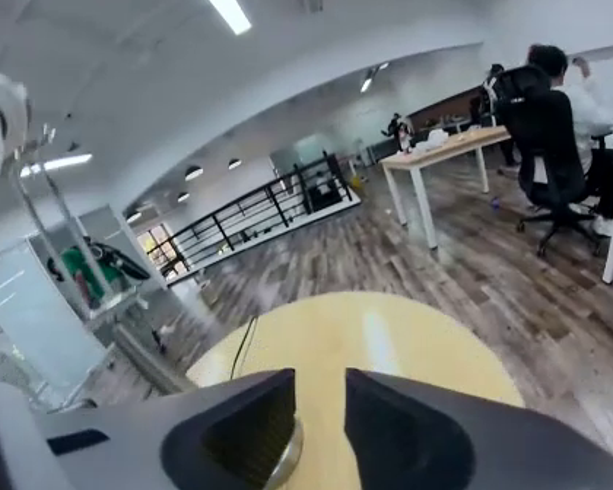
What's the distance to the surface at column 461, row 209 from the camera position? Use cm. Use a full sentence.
Looking through the camera, the surface at column 461, row 209 is about 203.9 cm away.
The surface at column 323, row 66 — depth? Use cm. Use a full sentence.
The surface at column 323, row 66 is at a depth of 309.0 cm.
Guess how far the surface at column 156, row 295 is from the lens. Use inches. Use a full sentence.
From the viewpoint of this photo, the surface at column 156, row 295 is 169.9 in away.
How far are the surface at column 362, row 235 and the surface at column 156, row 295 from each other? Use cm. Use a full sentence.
The vector from the surface at column 362, row 235 to the surface at column 156, row 295 has a length of 451.7 cm.
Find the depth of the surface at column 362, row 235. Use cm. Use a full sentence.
The range from the camera to the surface at column 362, row 235 is 252.3 cm.
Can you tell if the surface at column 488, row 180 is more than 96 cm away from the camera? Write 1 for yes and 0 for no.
1
